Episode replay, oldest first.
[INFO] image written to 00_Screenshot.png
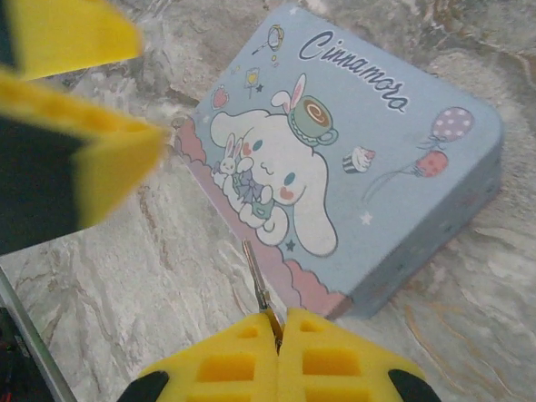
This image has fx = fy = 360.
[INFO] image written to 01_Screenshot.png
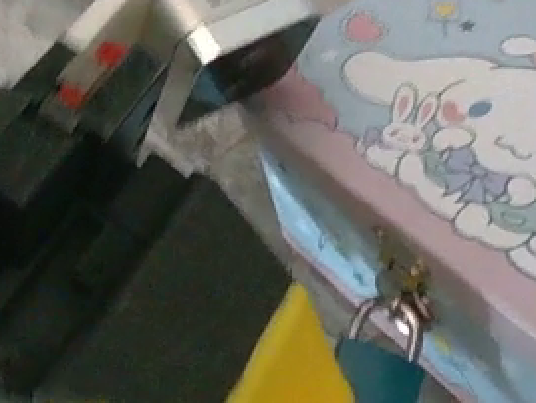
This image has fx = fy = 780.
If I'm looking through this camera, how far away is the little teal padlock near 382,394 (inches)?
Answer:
7.7
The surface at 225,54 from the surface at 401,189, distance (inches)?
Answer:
2.3
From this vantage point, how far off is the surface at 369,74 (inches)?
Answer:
9.4
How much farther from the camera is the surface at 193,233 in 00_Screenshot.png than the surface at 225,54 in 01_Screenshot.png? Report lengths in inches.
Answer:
5.4
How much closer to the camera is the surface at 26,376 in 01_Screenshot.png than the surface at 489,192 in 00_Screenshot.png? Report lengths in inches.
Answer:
1.1
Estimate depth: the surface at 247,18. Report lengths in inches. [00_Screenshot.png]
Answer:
14.9
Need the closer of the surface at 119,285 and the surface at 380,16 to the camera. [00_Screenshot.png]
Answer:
surface at 380,16
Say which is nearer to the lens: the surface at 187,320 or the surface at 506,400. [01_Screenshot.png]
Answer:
surface at 187,320
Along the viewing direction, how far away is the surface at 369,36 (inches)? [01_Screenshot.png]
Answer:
9.9
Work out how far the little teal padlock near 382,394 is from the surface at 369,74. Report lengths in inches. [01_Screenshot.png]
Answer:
3.8
